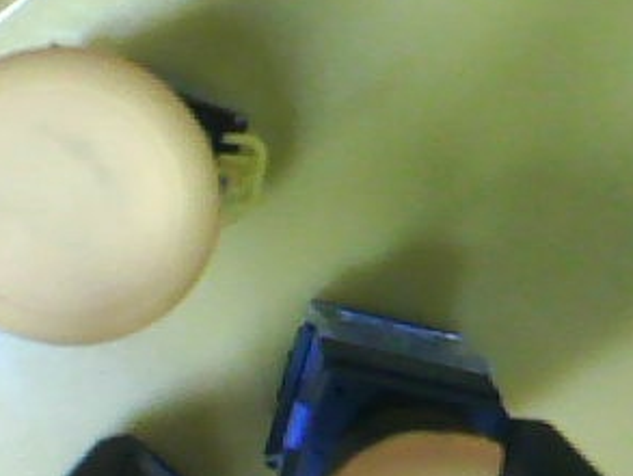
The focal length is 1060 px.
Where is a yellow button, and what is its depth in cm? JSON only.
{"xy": [61, 182], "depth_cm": 13.2}
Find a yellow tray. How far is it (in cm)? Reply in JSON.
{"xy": [610, 35], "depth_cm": 20.5}
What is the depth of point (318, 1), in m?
0.20
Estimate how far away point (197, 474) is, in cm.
21.8
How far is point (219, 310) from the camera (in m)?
0.21
